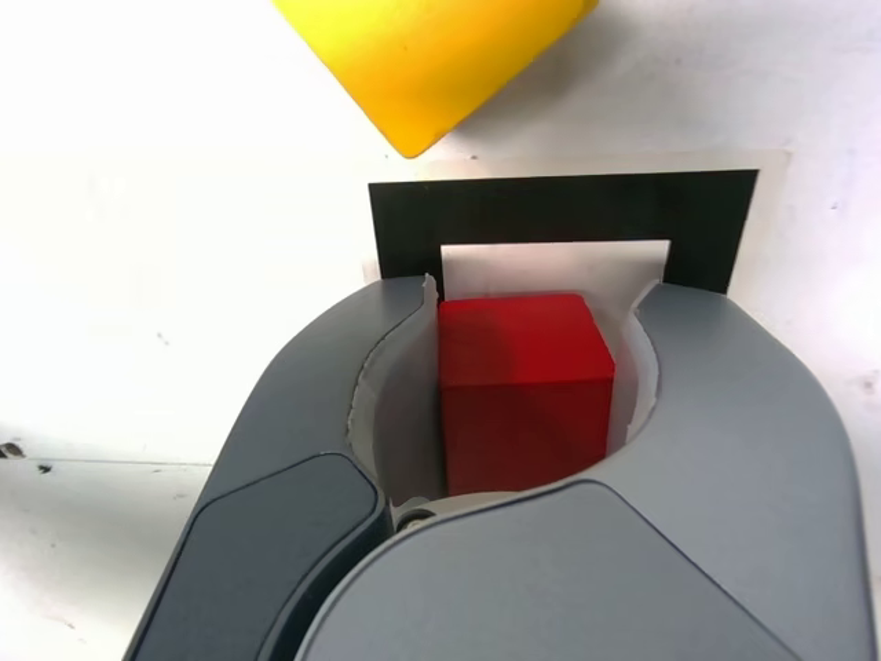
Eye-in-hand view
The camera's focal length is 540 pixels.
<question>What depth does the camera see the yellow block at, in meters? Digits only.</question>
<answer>0.09</answer>
